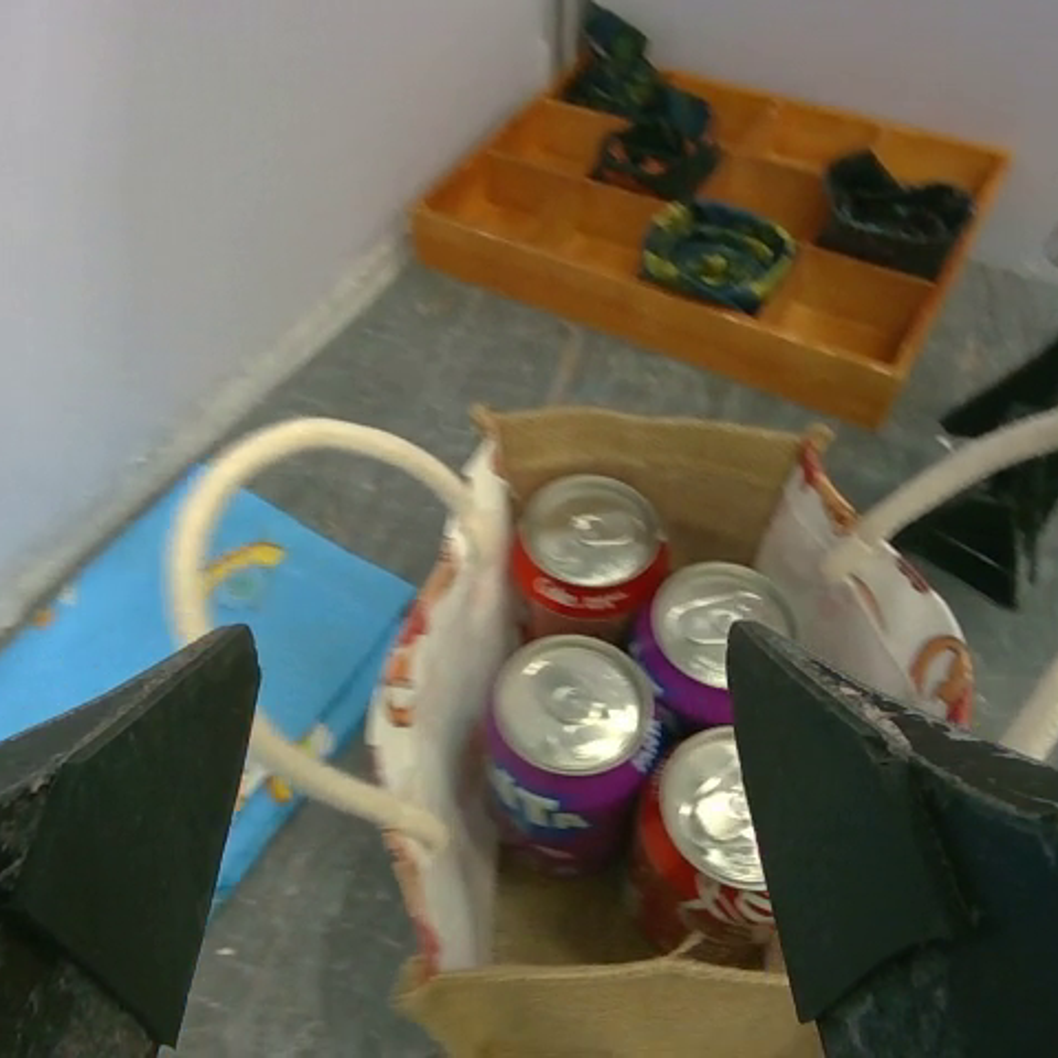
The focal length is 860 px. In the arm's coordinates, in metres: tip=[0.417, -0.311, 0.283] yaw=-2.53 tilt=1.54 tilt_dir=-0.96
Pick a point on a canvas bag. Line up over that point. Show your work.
Canvas bag: pixel (653, 474)
Going straight down, the gripper lands at: (548, 960)
Offset right in the picture ≈ 0.054 m
Offset up in the picture ≈ 0.157 m
Picture right, in the arm's axes = (cos(yaw), sin(yaw)) = (cos(-2.53), sin(-2.53)) = (-0.819, -0.574)
Picture up, in the arm's axes = (-sin(yaw), cos(yaw)) = (0.574, -0.819)
Move = offset right × picture right + offset up × picture up = 0.054 × (-0.819, -0.574) + 0.157 × (0.574, -0.819) = (0.046, -0.160) m
New position = tip + move = (0.417, -0.311) + (0.046, -0.160) = (0.463, -0.471) m
Distance to move = √(0.046² + (-0.160)²) = 0.166 m
Lined up to begin with (within 0.02 m)? 0.166 ≥ 0.02, so no
